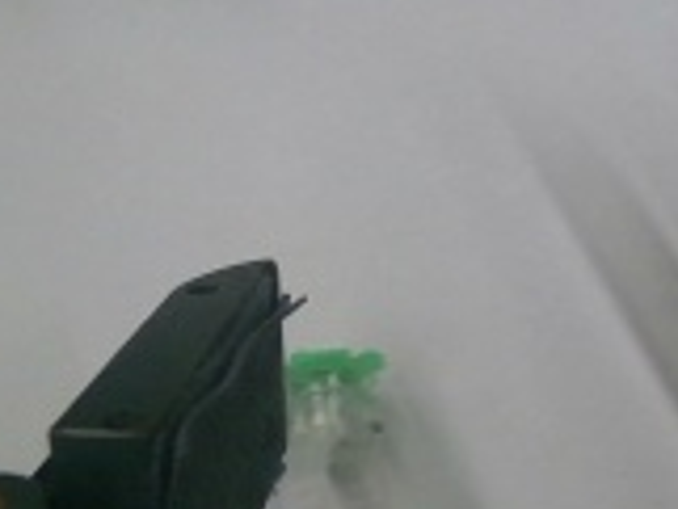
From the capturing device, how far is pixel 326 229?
19.1 centimetres

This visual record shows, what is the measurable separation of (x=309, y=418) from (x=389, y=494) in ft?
0.06

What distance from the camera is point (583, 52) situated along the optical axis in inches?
8.40

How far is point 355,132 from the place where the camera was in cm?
20.4

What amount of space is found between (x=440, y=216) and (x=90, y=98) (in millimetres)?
84

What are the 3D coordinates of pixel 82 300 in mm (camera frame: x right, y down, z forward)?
(-49, 9, 186)

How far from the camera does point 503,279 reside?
0.594 feet

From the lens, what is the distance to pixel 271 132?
0.21m

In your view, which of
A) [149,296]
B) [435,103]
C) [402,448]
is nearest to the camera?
[402,448]

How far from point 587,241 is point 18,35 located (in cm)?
14.1

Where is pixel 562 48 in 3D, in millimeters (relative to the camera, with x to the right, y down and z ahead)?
(54, -49, 214)

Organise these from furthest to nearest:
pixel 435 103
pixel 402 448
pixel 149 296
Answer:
pixel 435 103, pixel 149 296, pixel 402 448

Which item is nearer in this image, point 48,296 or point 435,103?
point 48,296

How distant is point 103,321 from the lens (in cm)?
18.3

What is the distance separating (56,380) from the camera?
17.7 centimetres

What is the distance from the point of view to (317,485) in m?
0.16

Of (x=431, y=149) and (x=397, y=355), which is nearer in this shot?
(x=397, y=355)

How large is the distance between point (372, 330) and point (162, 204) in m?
0.05

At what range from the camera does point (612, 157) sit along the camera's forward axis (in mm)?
196

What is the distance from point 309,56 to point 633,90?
76 mm

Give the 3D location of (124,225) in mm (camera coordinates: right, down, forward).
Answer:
(-43, -6, 195)

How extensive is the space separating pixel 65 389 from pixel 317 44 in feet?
0.32

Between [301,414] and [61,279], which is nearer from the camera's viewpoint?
[301,414]
